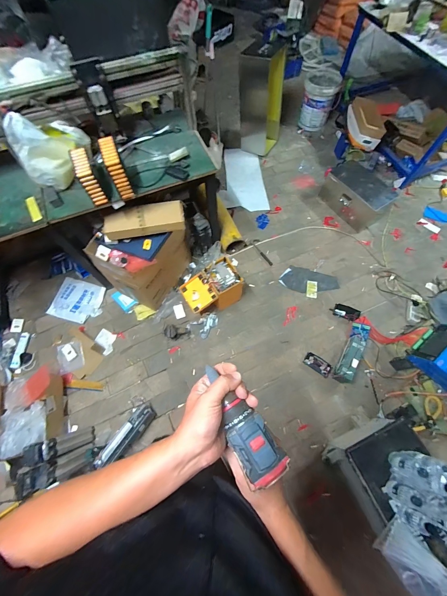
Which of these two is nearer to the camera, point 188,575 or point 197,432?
point 188,575

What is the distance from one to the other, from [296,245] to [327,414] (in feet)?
3.734

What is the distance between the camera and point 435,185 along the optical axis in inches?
81.18

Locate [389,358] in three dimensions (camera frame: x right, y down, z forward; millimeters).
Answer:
(982, 357, 1461)

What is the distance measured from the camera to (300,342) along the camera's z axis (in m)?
1.533

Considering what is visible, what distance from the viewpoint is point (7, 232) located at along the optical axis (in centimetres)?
104.0

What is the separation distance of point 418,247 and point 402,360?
935mm

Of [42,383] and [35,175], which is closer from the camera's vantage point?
[35,175]

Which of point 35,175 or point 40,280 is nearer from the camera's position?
point 35,175

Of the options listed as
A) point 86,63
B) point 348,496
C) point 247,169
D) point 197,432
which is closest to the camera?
point 197,432

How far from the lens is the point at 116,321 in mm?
1634

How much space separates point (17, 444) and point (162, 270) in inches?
45.64

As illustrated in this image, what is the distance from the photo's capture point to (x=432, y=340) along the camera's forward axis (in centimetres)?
123.7

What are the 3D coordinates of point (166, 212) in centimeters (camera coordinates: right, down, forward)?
(-27.8, -42.3, 121.2)

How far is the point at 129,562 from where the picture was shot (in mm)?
248

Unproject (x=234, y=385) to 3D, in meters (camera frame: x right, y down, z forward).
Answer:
(0.017, 0.128, 0.362)

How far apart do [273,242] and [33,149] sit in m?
1.432

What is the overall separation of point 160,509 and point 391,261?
2.013 metres

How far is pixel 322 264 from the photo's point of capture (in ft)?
5.741

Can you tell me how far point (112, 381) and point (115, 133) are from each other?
4.249 feet

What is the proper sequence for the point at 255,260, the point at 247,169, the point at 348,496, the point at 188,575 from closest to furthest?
the point at 188,575, the point at 348,496, the point at 255,260, the point at 247,169

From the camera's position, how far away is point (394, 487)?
0.982 meters

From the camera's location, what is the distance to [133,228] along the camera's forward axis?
1.190m
